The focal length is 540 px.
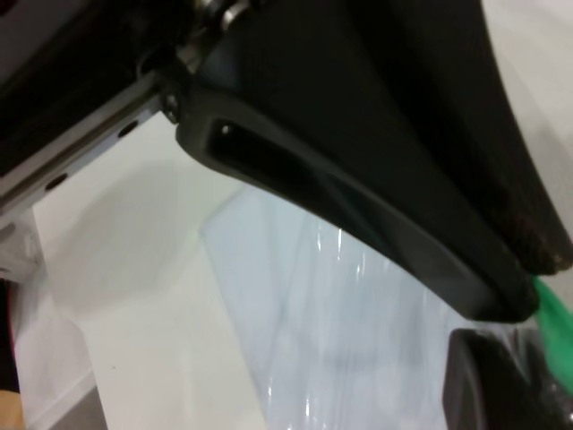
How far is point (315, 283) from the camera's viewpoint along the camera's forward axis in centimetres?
32.9

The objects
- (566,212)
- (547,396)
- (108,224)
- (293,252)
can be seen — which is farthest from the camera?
(108,224)

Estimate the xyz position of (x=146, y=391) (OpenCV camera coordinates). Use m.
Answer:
(-0.095, 0.120, 0.384)

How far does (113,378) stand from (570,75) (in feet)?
1.170

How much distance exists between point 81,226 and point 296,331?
0.857ft

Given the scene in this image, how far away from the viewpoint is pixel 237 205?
1.281 feet

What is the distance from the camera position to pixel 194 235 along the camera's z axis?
407 mm

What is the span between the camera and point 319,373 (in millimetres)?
309

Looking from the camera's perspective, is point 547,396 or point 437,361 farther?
point 437,361

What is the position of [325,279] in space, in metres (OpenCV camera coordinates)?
(0.026, 0.036, 0.327)

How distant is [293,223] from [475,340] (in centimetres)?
24.3

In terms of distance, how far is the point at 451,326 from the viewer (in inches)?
10.78

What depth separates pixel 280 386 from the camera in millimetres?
321

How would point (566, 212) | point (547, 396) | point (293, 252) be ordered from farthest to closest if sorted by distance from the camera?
point (293, 252)
point (566, 212)
point (547, 396)

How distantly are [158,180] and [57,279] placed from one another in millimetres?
136

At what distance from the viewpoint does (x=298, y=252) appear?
1.133ft

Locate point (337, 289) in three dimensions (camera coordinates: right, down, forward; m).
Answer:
(0.033, 0.041, 0.319)

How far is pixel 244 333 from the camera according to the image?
350 mm

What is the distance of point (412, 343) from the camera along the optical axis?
0.926ft

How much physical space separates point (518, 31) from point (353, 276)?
16.5cm

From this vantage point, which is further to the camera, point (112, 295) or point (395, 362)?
point (112, 295)

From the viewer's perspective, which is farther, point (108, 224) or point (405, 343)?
point (108, 224)

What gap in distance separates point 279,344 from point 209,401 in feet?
0.204
